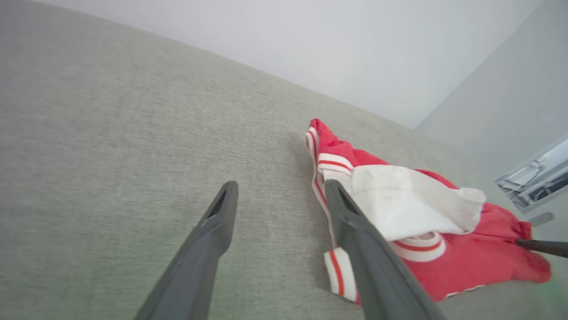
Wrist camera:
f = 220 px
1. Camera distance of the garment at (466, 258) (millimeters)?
The camera is 213 millimeters from the garment at (466, 258).
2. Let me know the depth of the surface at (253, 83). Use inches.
Estimated at 12.6 inches.
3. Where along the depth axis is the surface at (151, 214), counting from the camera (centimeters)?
Approximately 14.3 centimeters.
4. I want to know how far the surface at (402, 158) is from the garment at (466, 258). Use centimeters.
About 15.8 centimeters, straight-line.
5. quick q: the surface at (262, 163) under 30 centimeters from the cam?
Yes
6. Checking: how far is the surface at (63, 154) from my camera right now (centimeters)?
Its depth is about 14.5 centimeters.
